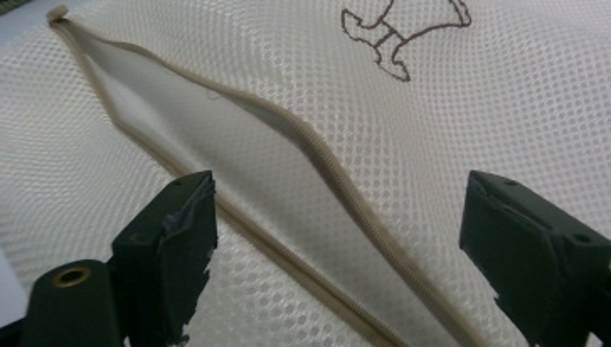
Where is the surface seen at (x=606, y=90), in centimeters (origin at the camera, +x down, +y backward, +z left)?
(-3.9, -17.1, -14.2)

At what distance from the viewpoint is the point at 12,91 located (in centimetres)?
19.4

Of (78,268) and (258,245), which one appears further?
(258,245)

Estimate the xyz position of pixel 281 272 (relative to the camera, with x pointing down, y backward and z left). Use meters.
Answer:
(0.032, -0.118, 0.008)

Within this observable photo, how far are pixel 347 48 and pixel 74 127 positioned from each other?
0.140m

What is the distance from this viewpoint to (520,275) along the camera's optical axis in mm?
75

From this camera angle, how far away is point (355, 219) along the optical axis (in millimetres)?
120

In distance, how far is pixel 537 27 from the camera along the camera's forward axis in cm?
19.0

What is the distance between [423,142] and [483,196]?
75mm

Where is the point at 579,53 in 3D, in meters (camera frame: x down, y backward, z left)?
(-0.060, -0.179, -0.136)

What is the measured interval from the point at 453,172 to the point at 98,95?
18.2cm

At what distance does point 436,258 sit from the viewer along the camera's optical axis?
11.8cm

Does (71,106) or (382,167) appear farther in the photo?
(71,106)

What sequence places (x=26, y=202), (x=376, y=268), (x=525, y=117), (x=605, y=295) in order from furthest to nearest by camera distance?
(x=525, y=117)
(x=26, y=202)
(x=376, y=268)
(x=605, y=295)

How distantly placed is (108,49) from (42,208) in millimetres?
93

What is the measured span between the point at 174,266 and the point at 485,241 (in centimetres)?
7.0

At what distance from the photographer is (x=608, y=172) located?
0.520 ft

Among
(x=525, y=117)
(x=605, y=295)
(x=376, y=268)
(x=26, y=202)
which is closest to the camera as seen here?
(x=605, y=295)

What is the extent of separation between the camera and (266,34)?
149mm

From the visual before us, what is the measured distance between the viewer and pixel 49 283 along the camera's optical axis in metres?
0.063

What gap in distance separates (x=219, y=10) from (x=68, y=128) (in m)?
0.098

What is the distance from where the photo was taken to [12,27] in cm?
24.4

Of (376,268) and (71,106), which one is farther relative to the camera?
(71,106)
